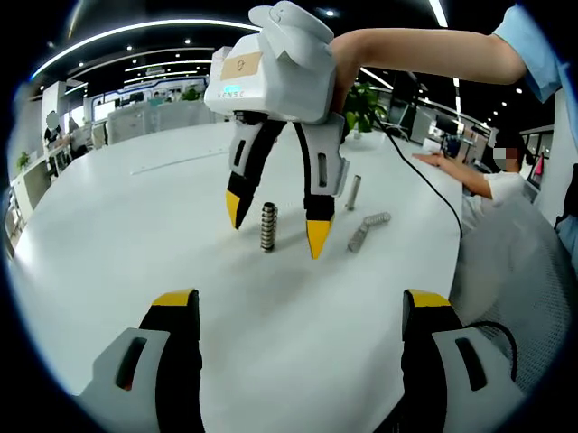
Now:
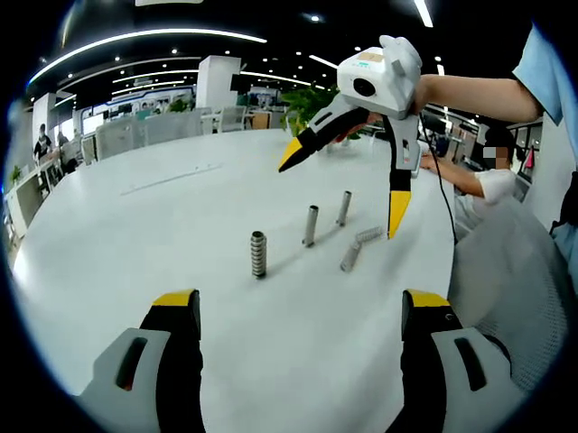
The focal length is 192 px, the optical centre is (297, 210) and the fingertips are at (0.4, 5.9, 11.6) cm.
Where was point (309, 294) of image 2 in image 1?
[316, 270]
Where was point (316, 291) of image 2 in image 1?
[323, 269]
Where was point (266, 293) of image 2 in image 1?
[274, 267]
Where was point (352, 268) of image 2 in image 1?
[359, 250]
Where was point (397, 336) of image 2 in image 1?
[398, 333]
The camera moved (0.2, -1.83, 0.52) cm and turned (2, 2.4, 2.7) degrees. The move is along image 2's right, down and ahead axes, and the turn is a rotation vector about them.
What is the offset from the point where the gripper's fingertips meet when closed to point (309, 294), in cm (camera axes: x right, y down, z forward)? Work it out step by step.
In image 1: (316, 270)
Lens distortion: too large to triangulate
Depth by eye ≈ 18.5 cm
Right of the camera ≈ 1.2 cm
Down from the camera ≈ 8.7 cm
Offset = (right, down, depth) - fingertips = (1.2, 8.7, 18.5) - (0.4, 5.9, 11.6) = (0.8, 2.8, 6.9) cm
Between the fingers? no
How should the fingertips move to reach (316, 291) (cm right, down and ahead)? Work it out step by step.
In image 1: (323, 269)
Lens distortion: too large to triangulate
Depth by eye ≈ 18.9 cm
Right of the camera ≈ 2.0 cm
Down from the camera ≈ 8.6 cm
Offset = (right, down, depth) - fingertips = (2.0, 8.6, 18.9) - (0.4, 5.9, 11.6) = (1.6, 2.7, 7.3) cm
Between the fingers? no
